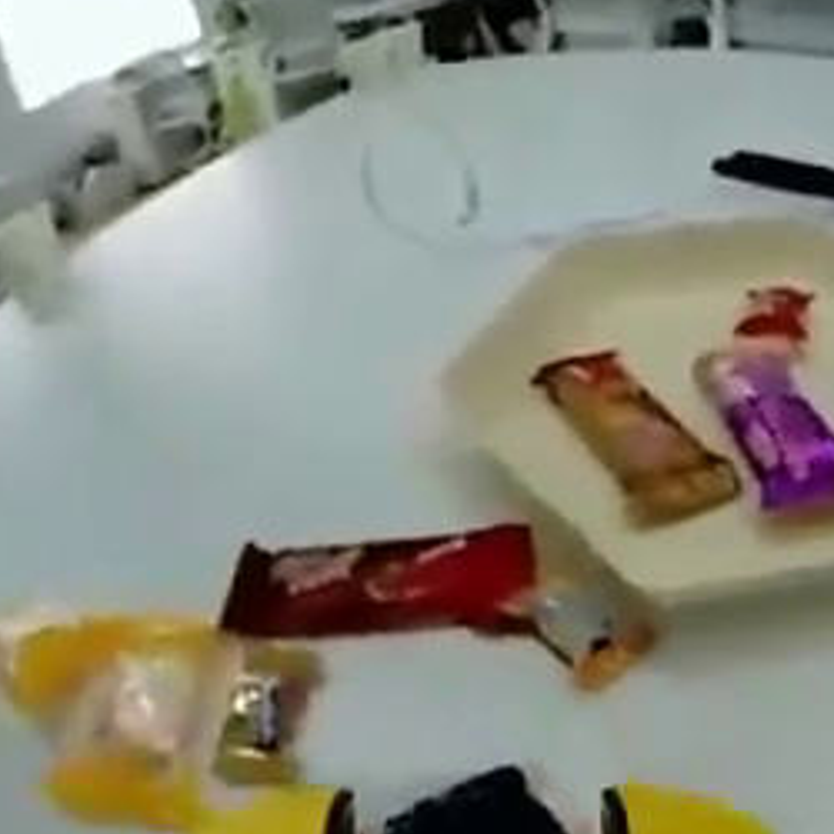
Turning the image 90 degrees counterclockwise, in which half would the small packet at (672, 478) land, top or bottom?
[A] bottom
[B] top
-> B
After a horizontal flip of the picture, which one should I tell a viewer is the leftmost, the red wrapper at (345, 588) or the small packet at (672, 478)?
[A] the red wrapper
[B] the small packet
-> B
